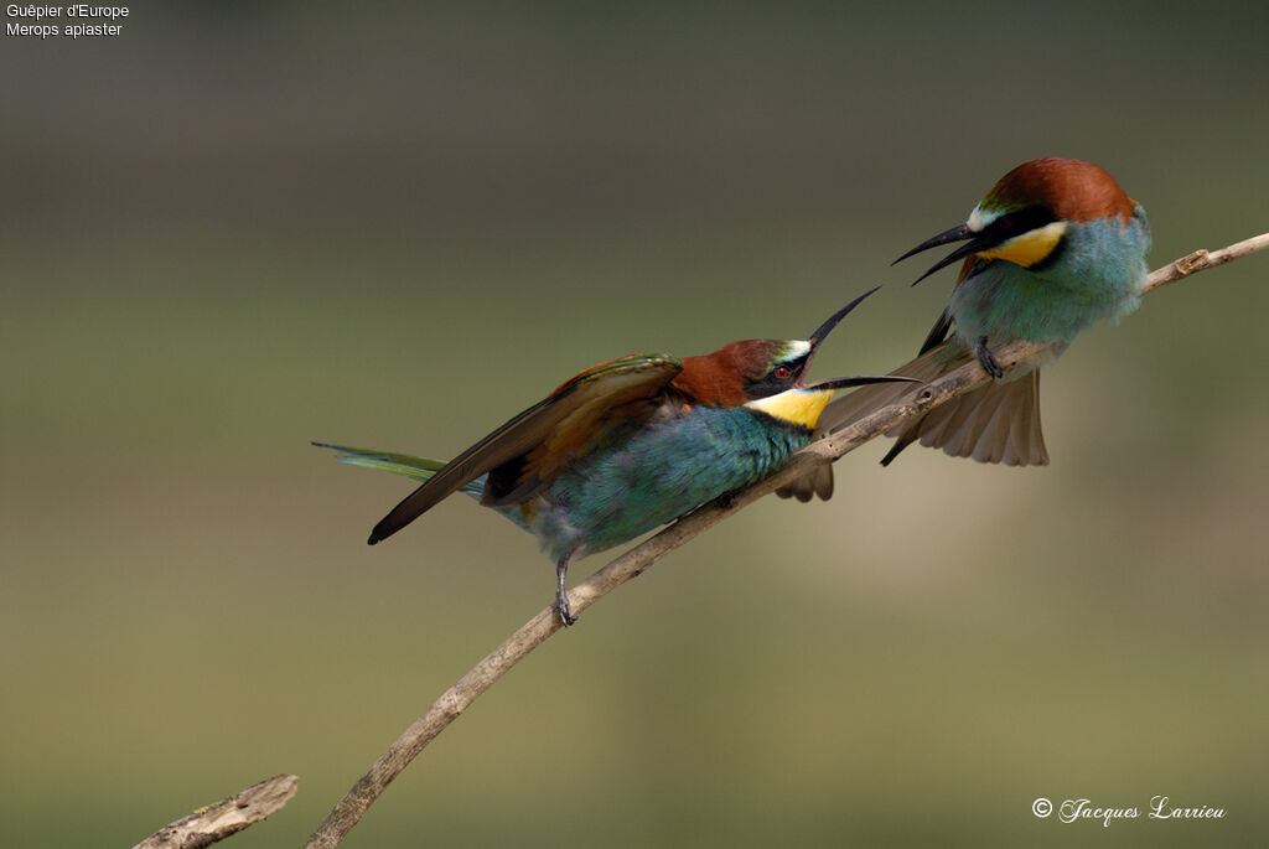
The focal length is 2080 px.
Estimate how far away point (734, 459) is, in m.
0.673
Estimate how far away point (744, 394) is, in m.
0.680
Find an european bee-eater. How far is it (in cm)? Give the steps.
Position in the image: (630, 446)
Edges: (371, 533), (894, 381)
Size in the image = sqrt((894 - 371)^2 + (533 - 381)^2) = 545 px
True size ≈ 17.8 cm
Depth = focal length * true size / size in the image = 2080 * 17.8 / 545 = 67.9 cm
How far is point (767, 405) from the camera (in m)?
0.676
